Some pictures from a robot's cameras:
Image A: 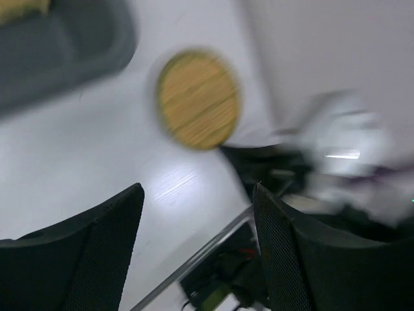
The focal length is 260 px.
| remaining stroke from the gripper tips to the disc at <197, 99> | 28.3 centimeters |
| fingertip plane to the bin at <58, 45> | 23.4 centimeters |
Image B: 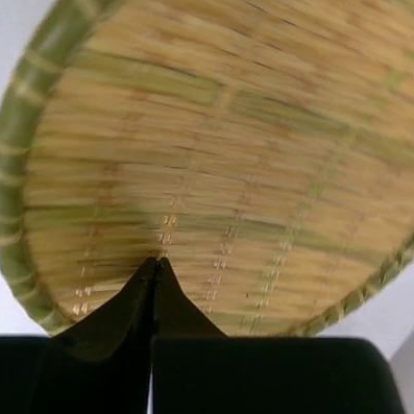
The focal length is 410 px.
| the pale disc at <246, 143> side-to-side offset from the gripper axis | right by 3.1 centimeters |
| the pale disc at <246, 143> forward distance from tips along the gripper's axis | 2.8 centimeters |
